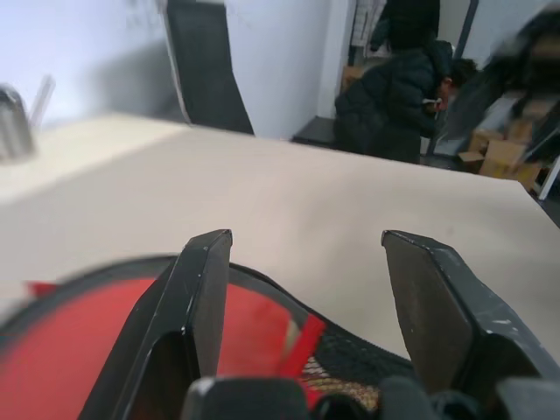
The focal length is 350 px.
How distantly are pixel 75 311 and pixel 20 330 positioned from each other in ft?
0.10

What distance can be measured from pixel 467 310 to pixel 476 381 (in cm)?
1.6

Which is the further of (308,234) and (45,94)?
(45,94)

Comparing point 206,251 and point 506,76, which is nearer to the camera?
point 206,251

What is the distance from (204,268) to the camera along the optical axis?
0.07m

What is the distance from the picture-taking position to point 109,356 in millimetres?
62

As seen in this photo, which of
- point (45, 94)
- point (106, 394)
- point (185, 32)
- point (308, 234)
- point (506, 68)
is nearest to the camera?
point (106, 394)

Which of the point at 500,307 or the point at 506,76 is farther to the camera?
the point at 506,76

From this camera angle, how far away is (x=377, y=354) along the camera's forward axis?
0.685 feet

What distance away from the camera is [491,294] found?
0.225ft

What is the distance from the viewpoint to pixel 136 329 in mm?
63

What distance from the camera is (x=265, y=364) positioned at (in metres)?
0.19

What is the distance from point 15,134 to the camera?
489mm

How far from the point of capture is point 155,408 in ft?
0.21

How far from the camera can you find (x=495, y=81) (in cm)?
19.2

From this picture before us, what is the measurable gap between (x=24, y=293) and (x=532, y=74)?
1.149ft

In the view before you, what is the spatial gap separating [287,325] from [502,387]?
0.570 feet

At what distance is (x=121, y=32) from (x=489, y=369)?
0.95 meters

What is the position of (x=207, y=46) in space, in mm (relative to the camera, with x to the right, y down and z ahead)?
(-183, -417, 886)

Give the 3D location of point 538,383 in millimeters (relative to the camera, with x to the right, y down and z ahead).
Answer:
(44, 29, 58)

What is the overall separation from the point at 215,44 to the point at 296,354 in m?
0.90

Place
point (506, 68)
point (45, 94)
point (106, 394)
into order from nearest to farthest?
1. point (106, 394)
2. point (506, 68)
3. point (45, 94)

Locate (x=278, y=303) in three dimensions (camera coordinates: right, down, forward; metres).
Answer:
(-0.001, 0.064, 0.240)
